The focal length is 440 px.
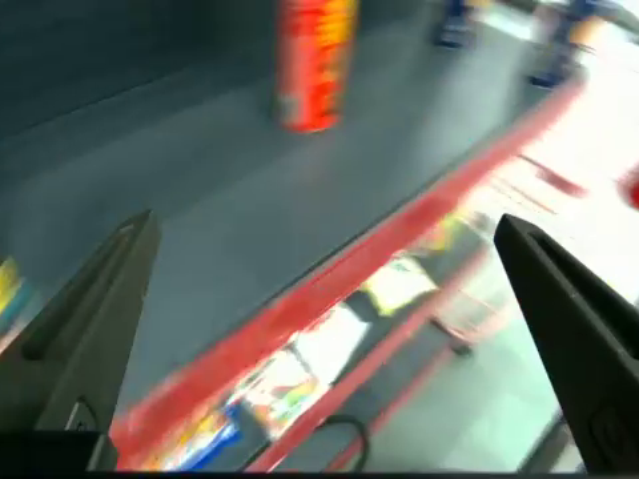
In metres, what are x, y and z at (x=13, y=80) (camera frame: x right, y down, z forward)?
(-0.286, -0.149, 0.395)

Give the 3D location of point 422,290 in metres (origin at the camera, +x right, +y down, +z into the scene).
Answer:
(0.205, 0.104, 0.885)

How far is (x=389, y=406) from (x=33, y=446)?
1181 mm

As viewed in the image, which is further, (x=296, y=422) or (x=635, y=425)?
(x=296, y=422)

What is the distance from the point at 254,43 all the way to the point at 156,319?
0.40 meters

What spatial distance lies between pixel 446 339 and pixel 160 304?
109.1 cm

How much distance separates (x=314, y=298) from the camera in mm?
394

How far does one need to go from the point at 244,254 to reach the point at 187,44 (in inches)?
10.84

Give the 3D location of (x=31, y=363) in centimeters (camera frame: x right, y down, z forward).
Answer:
(-5.0, 2.2, 7.3)

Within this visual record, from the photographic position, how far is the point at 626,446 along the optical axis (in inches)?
3.08

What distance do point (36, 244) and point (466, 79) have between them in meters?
0.58

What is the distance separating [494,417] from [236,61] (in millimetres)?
1196

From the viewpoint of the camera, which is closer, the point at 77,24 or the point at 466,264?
the point at 77,24

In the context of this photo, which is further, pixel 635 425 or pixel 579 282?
pixel 579 282

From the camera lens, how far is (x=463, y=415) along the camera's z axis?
126.0 cm

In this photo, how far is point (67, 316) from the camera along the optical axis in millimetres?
84

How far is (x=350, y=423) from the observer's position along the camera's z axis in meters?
1.10

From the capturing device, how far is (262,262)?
39.6 cm

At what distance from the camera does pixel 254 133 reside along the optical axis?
523 millimetres

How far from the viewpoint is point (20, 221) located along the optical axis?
40.9 cm

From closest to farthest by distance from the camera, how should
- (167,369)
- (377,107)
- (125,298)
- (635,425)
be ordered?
(635,425)
(125,298)
(167,369)
(377,107)

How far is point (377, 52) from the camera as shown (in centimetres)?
67.9

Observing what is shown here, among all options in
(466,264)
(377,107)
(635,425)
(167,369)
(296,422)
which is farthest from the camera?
(466,264)
